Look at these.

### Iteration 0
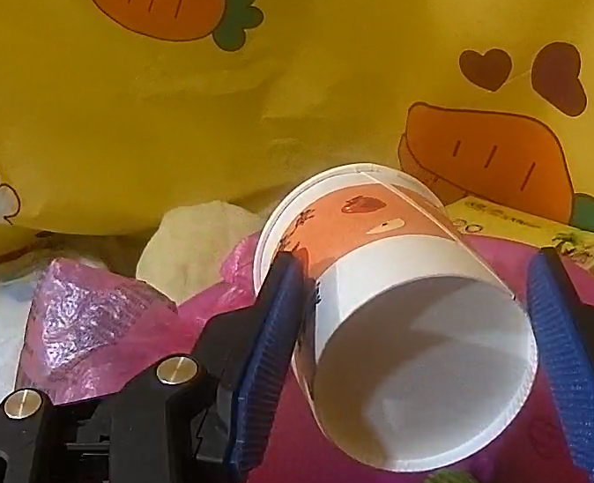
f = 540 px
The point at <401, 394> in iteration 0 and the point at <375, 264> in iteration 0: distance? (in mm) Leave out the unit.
29
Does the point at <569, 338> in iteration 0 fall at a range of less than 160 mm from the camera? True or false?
True.

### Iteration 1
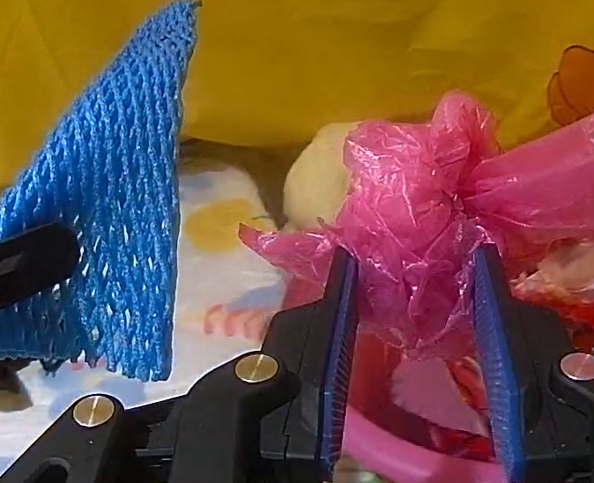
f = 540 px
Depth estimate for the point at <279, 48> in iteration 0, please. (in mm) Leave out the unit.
514
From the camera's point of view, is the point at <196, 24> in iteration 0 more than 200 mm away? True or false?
True.

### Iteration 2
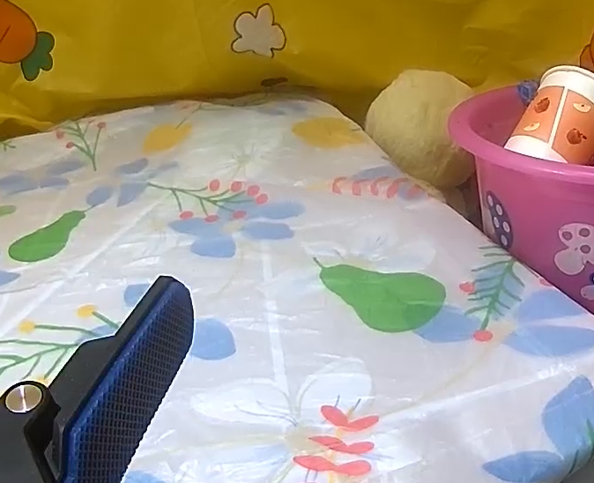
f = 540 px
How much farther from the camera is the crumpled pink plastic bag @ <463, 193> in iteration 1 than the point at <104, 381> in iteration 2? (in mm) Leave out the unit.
29
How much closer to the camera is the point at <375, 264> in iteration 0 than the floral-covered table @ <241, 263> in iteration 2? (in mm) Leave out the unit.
261
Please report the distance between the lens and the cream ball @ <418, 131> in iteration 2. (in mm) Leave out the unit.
555
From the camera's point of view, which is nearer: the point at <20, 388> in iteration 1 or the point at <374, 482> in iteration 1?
point at <374, 482> in iteration 1
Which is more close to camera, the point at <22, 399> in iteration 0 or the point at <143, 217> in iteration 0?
point at <22, 399> in iteration 0
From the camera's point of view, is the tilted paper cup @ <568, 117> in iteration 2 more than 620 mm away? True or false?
False.
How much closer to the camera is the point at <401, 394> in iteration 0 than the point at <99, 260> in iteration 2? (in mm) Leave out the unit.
281
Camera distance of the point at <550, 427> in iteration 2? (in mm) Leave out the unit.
216
